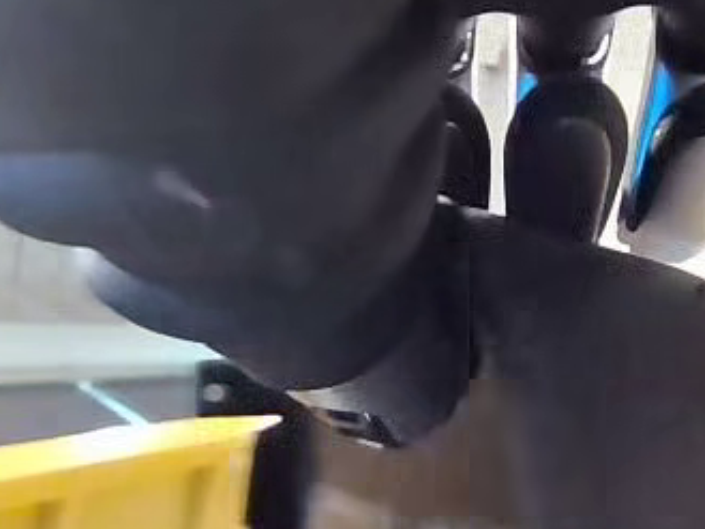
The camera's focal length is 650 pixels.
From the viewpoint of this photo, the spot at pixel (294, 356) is 7.3cm away.
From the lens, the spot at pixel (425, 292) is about 7.8cm away.
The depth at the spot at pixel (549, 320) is 7.8cm.
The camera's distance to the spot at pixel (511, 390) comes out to 7.9cm.
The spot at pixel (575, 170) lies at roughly 11.3cm from the camera.
